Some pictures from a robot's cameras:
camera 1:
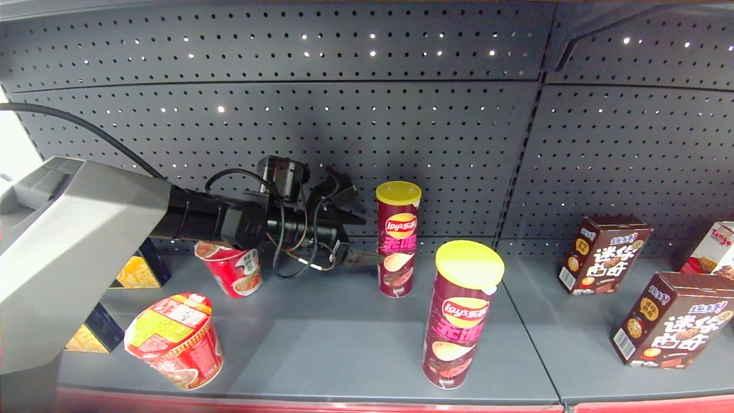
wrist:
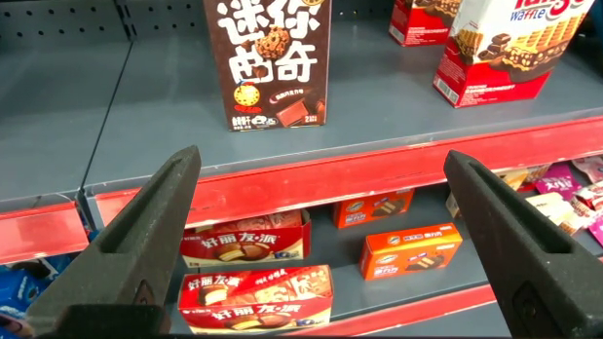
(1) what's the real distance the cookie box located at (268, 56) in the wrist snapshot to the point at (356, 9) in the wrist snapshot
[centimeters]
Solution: 30.6
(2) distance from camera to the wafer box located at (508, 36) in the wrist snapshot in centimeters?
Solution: 27.2
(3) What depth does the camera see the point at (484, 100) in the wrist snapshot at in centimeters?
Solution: 31.5
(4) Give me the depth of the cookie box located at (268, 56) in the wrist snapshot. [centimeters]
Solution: 24.7
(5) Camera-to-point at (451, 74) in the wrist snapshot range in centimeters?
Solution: 31.3
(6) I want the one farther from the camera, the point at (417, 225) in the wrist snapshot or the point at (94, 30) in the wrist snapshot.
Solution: point at (417, 225) in the wrist snapshot
